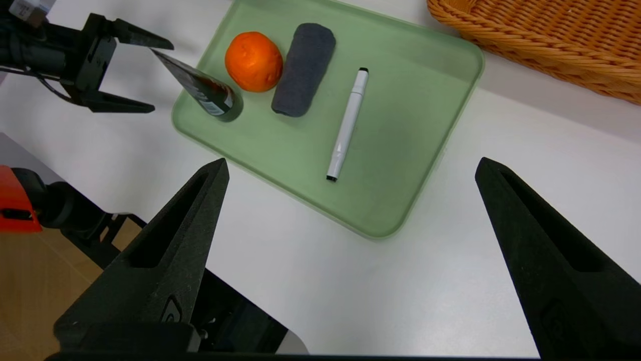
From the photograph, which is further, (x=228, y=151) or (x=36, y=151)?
(x=36, y=151)

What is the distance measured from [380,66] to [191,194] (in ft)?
1.251

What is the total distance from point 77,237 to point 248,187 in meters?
0.422

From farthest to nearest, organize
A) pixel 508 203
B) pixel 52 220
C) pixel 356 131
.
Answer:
pixel 52 220, pixel 356 131, pixel 508 203

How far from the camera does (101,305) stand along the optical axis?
63 mm

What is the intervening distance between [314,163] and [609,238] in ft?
1.073

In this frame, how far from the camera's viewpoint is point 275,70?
422 millimetres

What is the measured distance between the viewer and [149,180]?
493 mm

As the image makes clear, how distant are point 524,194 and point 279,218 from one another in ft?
1.148

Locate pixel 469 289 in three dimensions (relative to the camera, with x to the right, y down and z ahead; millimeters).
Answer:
(158, 115, 349)

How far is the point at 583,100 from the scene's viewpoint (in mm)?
357

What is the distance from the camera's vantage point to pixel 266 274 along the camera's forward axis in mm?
414

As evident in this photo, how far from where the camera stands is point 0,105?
623 mm

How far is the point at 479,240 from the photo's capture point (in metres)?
0.356

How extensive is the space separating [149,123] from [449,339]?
516 mm

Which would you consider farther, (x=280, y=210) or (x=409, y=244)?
(x=280, y=210)

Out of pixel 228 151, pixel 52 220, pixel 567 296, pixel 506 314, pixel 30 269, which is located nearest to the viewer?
pixel 567 296

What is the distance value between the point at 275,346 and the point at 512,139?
1.429 feet

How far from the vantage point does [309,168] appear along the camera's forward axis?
42.5 centimetres

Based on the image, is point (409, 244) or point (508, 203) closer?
point (508, 203)

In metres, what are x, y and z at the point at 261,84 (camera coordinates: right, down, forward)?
(-0.081, -0.129, 0.426)

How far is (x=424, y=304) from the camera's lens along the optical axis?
1.175ft

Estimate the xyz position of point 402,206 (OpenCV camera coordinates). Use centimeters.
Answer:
(9.3, 2.8, 38.4)
